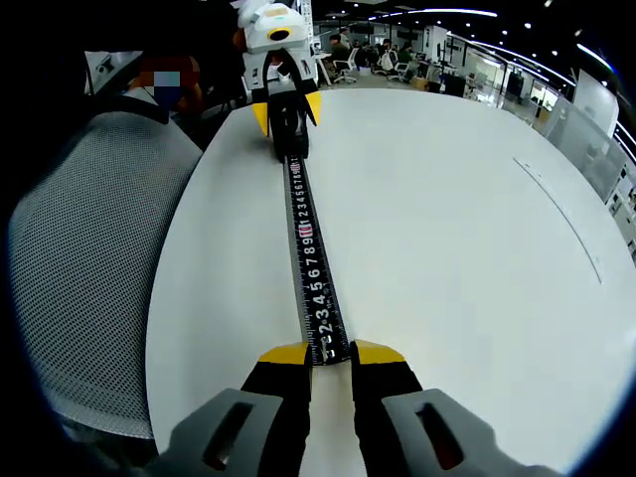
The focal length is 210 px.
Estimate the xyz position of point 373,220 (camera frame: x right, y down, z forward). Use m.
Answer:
(0.042, -0.022, 0.187)

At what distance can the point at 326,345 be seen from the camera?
0.113 meters

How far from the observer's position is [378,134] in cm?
29.5

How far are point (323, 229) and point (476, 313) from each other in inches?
5.81

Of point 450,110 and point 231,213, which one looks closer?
point 231,213

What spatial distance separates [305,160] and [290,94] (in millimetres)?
94

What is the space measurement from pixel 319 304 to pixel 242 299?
62 mm

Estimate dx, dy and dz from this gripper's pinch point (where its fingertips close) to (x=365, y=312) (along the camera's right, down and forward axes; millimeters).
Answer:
(22, -15, 12)

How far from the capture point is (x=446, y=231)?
174 millimetres

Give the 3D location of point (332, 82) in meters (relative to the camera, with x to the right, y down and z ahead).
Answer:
(0.111, -3.073, 3.151)

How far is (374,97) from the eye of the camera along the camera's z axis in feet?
1.464

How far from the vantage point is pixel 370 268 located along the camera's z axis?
0.518 ft

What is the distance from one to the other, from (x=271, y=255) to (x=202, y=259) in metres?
0.072

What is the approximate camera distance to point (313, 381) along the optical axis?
0.111 m

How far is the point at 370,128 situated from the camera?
1.016ft

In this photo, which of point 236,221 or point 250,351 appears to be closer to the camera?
point 250,351

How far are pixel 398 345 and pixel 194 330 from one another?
0.153m

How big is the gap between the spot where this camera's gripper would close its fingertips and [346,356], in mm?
18

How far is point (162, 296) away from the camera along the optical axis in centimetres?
15.1

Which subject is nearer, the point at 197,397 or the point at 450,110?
the point at 197,397

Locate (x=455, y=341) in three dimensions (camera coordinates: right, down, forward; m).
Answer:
(0.091, 0.068, 0.117)

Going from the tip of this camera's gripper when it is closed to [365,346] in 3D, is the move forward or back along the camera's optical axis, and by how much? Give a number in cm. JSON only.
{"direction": "back", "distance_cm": 2.8}

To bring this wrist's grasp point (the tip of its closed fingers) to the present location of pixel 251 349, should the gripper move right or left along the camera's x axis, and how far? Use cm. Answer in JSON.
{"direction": "left", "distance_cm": 5.5}

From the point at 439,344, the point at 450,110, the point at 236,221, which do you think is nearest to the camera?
the point at 439,344

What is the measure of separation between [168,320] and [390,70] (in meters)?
5.210

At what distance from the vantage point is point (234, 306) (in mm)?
146

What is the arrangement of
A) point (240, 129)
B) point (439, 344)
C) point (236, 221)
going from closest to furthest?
point (439, 344), point (236, 221), point (240, 129)
